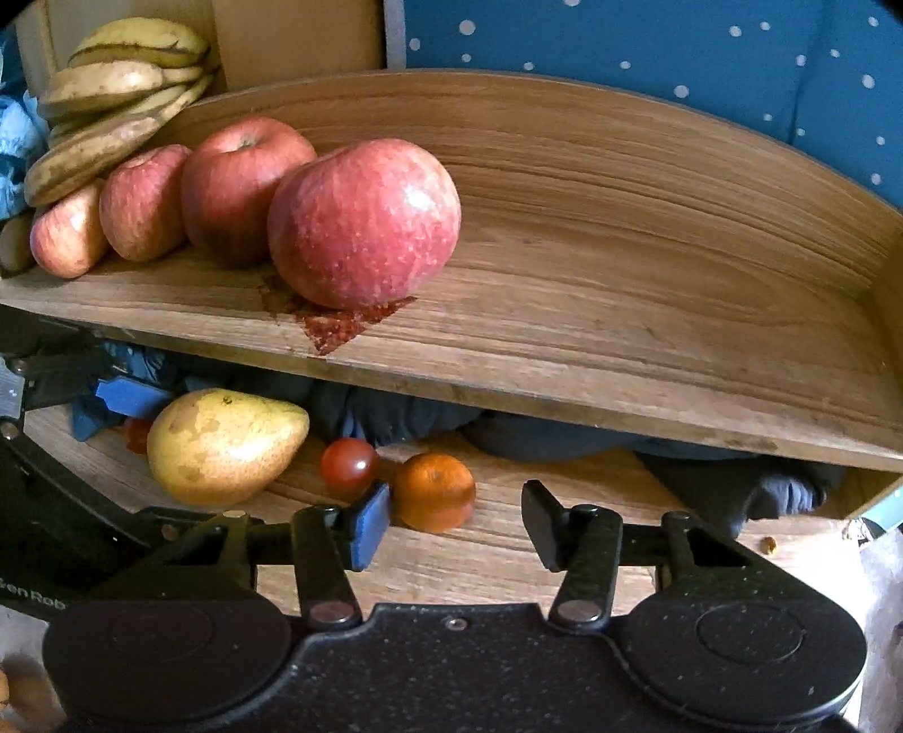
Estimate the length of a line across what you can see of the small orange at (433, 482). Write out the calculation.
True span ≈ 3.2 cm
Endpoints: (433, 453), (433, 532)
Apparent span = 532 − 453 = 79 px
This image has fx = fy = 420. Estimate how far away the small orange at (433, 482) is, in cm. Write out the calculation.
Depth = focal length × true span ÷ apparent span = 420 × 3.2 ÷ 79 = 17.0 cm
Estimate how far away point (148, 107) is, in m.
0.138
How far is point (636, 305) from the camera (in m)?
0.151
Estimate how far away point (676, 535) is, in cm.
7.7
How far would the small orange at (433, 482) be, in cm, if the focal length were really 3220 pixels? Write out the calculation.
Depth = focal length × true span ÷ apparent span = 3220 × 3.2 ÷ 79 = 130.4 cm
